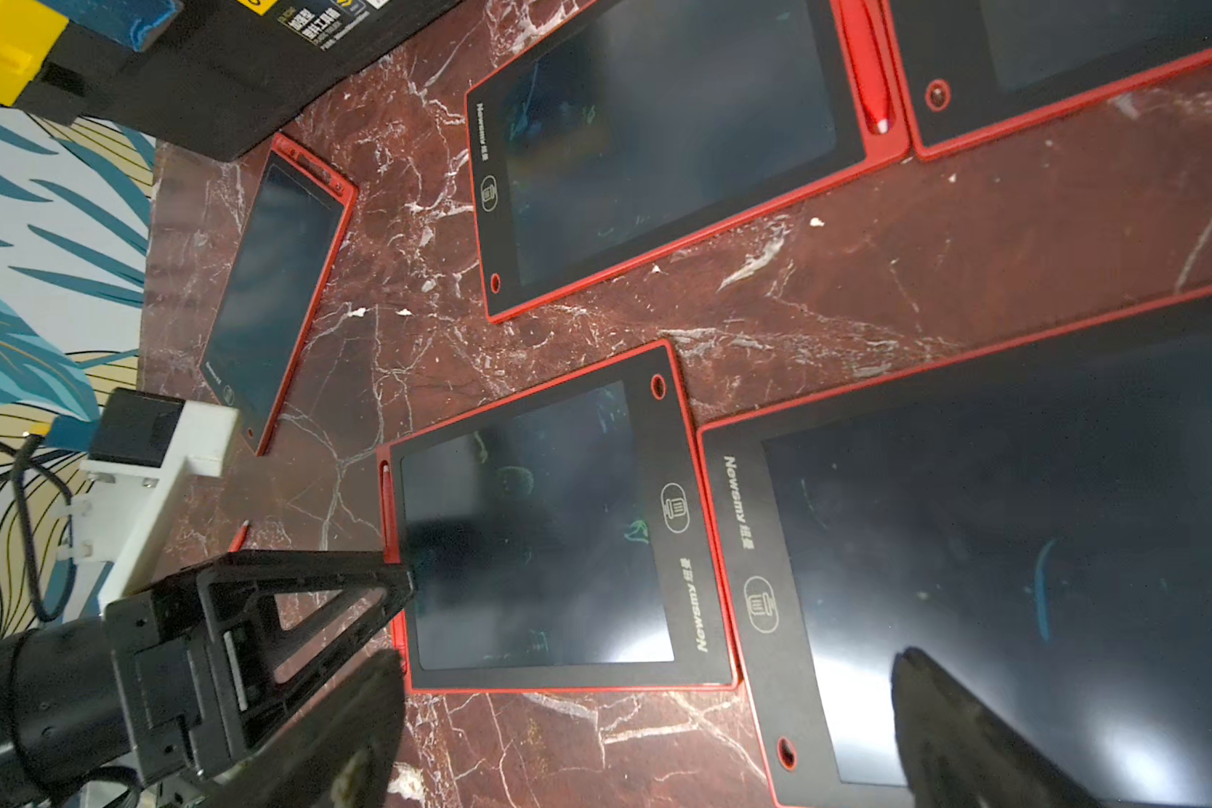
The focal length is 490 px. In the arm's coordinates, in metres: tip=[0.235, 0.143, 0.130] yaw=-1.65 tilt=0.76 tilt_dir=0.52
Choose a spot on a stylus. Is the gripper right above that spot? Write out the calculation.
Stylus: at (870, 78)
Spot straight below the gripper: (784, 570)
Offset right in the picture ≈ 0.042 m
Offset up in the picture ≈ 0.181 m
Picture right, in the arm's axes = (cos(yaw), sin(yaw)) = (cos(-1.65), sin(-1.65)) = (-0.079, -0.997)
Picture up, in the arm's axes = (-sin(yaw), cos(yaw)) = (0.997, -0.079)
Move = offset right × picture right + offset up × picture up = 0.042 × (-0.079, -0.997) + 0.181 × (0.997, -0.079) = (0.177, -0.056) m
New position = tip + move = (0.235, 0.143) + (0.177, -0.056) = (0.412, 0.087) m
Length of the move = √(0.177² + (-0.056)²) = 0.186 m
Lined up (within 0.02 m)? 0.186 ≥ 0.02, so no
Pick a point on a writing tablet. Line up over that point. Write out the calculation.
Writing tablet: at (546, 526)
Spot straight below the gripper: (784, 570)
Offset right in the picture ≈ -0.122 m
Offset up in the picture ≈ 0.009 m
Picture right, in the arm's axes = (cos(yaw), sin(yaw)) = (cos(-1.65), sin(-1.65)) = (-0.079, -0.997)
Picture up, in the arm's axes = (-sin(yaw), cos(yaw)) = (0.997, -0.079)
Move = offset right × picture right + offset up × picture up = -0.122 × (-0.079, -0.997) + 0.009 × (0.997, -0.079) = (0.019, 0.121) m
New position = tip + move = (0.235, 0.143) + (0.019, 0.121) = (0.254, 0.264) m
Length of the move = √(0.019² + 0.121²) = 0.122 m
Already lined up (within 0.02 m)? 0.122 ≥ 0.02, so no
